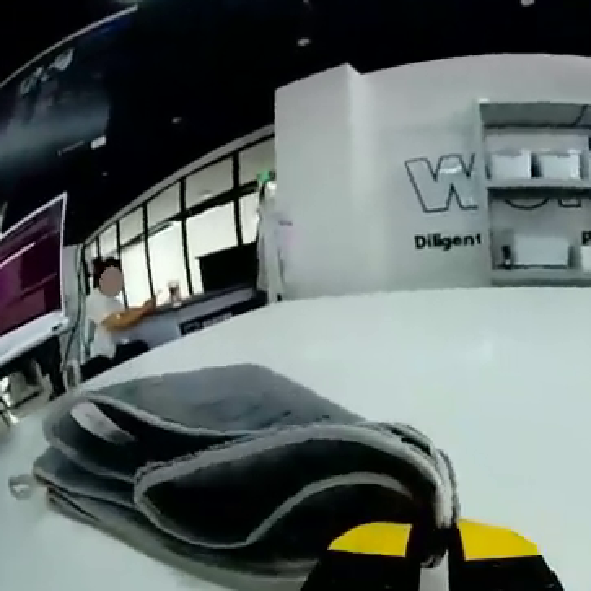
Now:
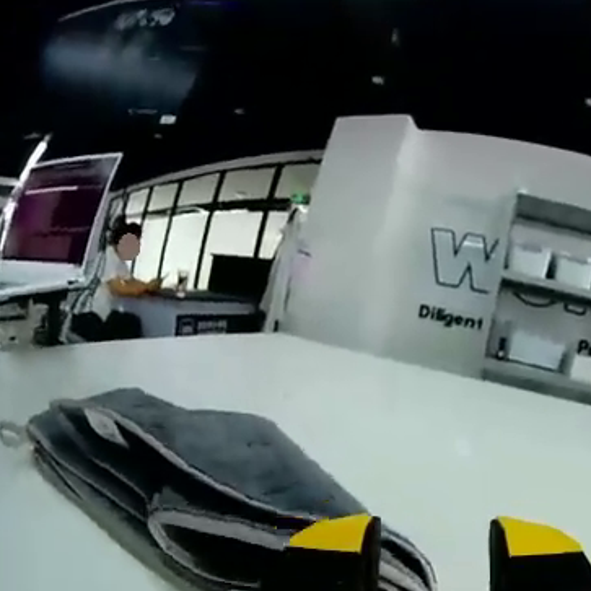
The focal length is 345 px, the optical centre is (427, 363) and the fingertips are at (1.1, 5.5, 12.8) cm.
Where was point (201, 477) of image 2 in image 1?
[174, 428]
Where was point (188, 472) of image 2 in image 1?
[162, 427]
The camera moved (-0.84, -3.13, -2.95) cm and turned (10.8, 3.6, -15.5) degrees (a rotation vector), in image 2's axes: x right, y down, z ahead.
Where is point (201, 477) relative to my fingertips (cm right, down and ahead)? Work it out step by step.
In image 1: (174, 428)
Lens distortion: significant, but it mostly cancels in the depth
Corrected for the turn = (174, 428) rotated by (-10.8, -3.6, 15.5) degrees = (111, 422)
Shift in x = 111 - 201 = -90 px
Pixels from centre = 111 - 427 = -316 px
Depth = (focal length × move right - pixels from centre × move ahead) / shift = (345 × (-0.84) - (-316) × (-2.95)) / (-90) = (-289.8 - 932.2) / (-90) = -1222 / (-90) = 13.6 cm
Right of the camera ≈ -11.1 cm
Down from the camera ≈ 5.6 cm
From the fingertips = (right, down, depth) - fingertips = (-11.1, 5.6, 13.6) - (1.1, 5.5, 12.8) = (-12.2, 0.1, 0.8) cm
If I closed now, would that point be between the fingertips? no
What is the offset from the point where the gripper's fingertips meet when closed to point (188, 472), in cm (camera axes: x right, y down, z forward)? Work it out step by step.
In image 1: (162, 427)
Lens distortion: significant, but it mostly cancels in the depth
Corrected for the turn = (162, 427) rotated by (-10.8, -3.6, 15.5) degrees = (98, 417)
Shift in x = 98 - 188 = -90 px
Pixels from centre = 98 - 427 = -329 px
Depth = (focal length × move right - pixels from centre × move ahead) / shift = (345 × (-0.84) - (-329) × (-2.95)) / (-90) = (-289.8 - 970.55) / (-90) = -1260.35 / (-90) = 14.0 cm
Right of the camera ≈ -12.4 cm
Down from the camera ≈ 5.7 cm
From the fingertips = (right, down, depth) - fingertips = (-12.4, 5.7, 14.0) - (1.1, 5.5, 12.8) = (-13.5, 0.2, 1.2) cm
If I closed now, would that point be between the fingertips? no
